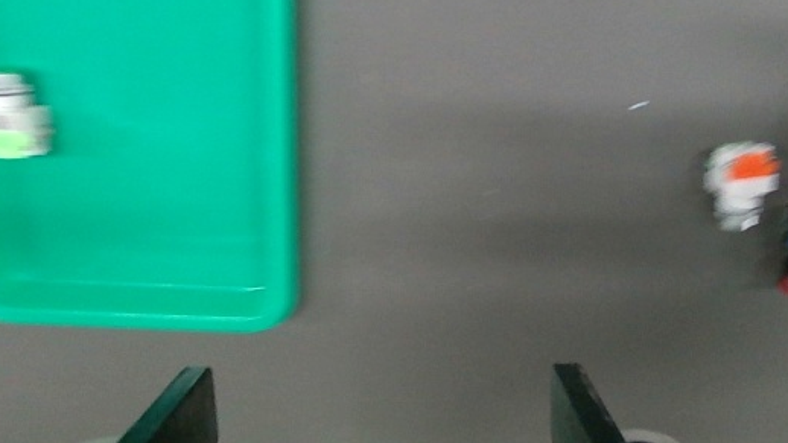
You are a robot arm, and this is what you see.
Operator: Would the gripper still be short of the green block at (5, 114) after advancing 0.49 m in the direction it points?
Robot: No
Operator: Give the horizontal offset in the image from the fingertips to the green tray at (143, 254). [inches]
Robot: Left by 8.7 in
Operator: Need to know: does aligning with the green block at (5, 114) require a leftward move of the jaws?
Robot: Yes
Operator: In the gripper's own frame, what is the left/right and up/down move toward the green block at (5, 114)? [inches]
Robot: Left by 11.3 in, up by 3.5 in
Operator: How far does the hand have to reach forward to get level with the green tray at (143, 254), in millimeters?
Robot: 319 mm
